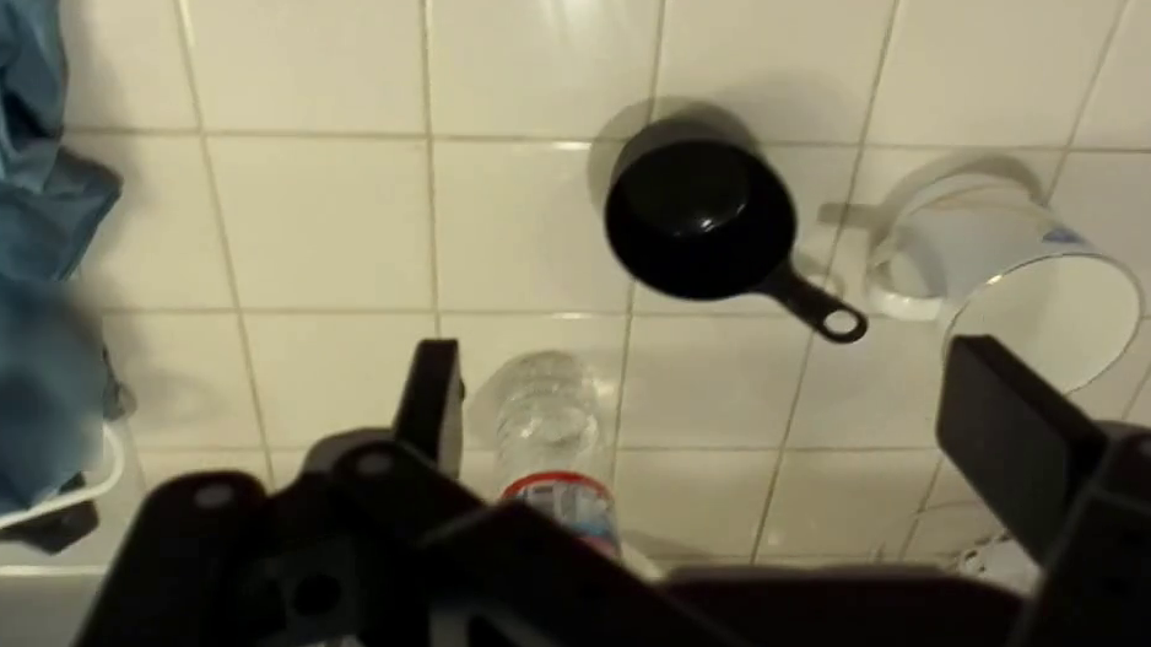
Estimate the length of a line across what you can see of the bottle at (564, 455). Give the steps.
Real size ≈ 7.3 cm
Edges: (496, 464), (607, 451)
Size in the image = √((607 - 496)² + (464 - 451)²) = 112 px
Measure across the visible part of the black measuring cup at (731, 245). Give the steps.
Real size ≈ 7.7 cm
Edges: (662, 292), (793, 205)
Size in the image = √((793 - 662)² + (292 - 205)²) = 157 px
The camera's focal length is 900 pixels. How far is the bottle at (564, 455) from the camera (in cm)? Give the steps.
Depth = focal length · real size / size in the image = 900 · 7.3 / 112 = 58.7 cm
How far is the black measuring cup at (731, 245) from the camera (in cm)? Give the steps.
Depth = focal length · real size / size in the image = 900 · 7.7 / 157 = 44.1 cm
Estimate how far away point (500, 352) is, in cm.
53.6
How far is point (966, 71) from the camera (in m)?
0.441
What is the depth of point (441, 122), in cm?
44.8
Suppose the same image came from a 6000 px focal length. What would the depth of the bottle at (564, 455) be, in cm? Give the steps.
Depth = focal length · real size / size in the image = 6000 · 7.3 / 112 = 391.1 cm
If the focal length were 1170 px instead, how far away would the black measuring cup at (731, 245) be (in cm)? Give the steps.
Depth = focal length · real size / size in the image = 1170 · 7.7 / 157 = 57.4 cm
